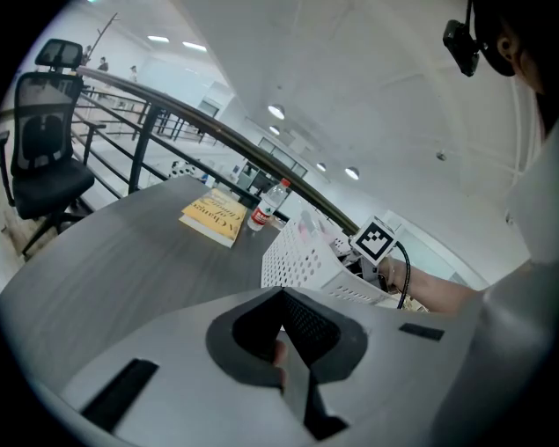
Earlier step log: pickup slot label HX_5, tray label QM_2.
Query: Report the depth value at pixel (x=229, y=198). Answer in feet.
Result: 1.7 feet
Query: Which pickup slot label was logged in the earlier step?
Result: HX_5
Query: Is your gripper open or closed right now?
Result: It looks open.
Query: State how much farther from the camera pixel (x=286, y=134) is than the basket at (x=301, y=258). Answer in feet.
Result: 16.6 feet
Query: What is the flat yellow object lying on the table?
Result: A book.
Query: Give me the range from the camera to pixel (x=361, y=138). Answer in feet.
Result: 10.7 feet
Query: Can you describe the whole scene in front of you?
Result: I see a dark grey table beside a metal railing in a large white room with ceiling lights. Several items are on the table, and an empty office chair stands to the left. A person is close by on the right, with an arm reaching toward the table.
